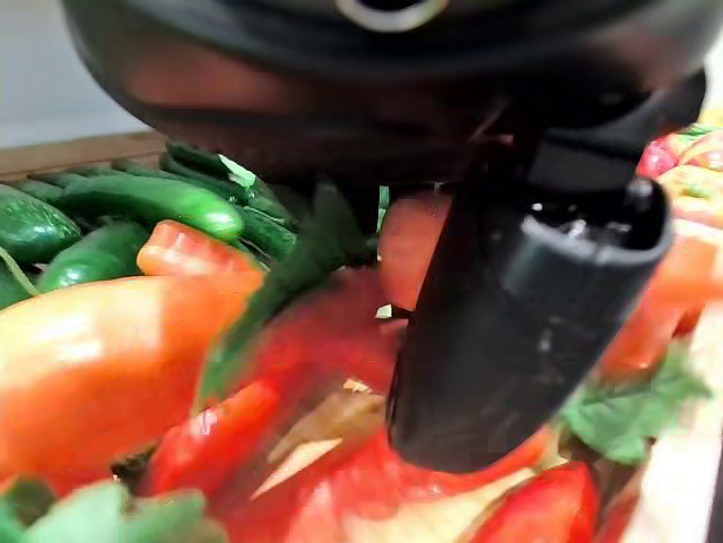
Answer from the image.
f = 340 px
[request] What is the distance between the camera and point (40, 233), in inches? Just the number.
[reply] 8.0
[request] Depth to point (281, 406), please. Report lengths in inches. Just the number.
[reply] 3.6
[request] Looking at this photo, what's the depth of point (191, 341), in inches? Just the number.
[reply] 4.8
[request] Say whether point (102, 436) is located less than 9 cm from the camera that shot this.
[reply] No
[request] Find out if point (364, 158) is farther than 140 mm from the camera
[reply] No
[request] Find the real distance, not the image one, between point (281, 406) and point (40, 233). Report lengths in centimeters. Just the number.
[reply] 21.6
